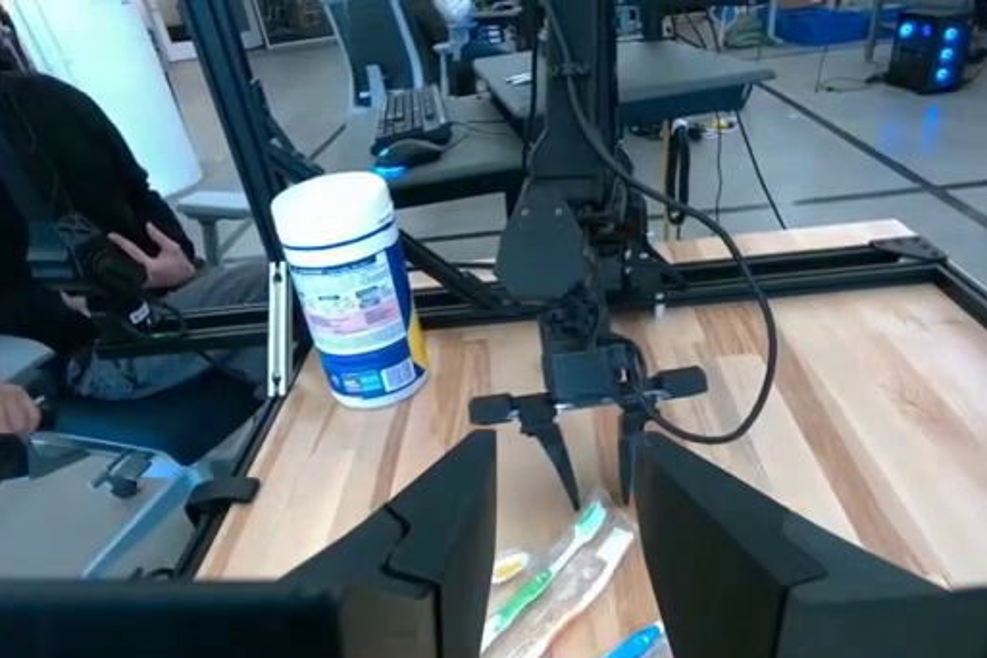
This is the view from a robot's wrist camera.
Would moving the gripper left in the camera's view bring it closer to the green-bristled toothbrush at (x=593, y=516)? No.
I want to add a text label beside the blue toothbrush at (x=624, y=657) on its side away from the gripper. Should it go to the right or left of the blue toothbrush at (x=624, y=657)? Right.
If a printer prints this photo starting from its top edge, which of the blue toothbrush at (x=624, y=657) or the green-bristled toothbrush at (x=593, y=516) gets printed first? The green-bristled toothbrush.
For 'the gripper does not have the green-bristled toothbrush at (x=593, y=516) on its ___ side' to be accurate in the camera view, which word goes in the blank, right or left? Left.
